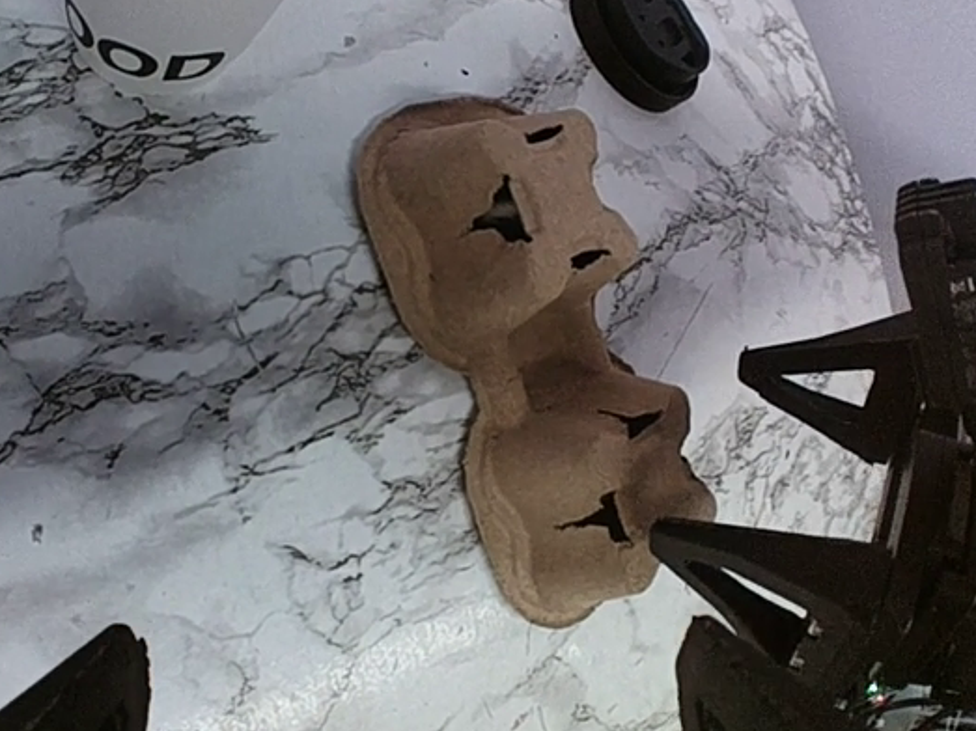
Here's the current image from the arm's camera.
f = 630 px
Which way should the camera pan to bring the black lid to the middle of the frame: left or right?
Right

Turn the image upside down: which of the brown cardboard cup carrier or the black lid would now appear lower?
The black lid

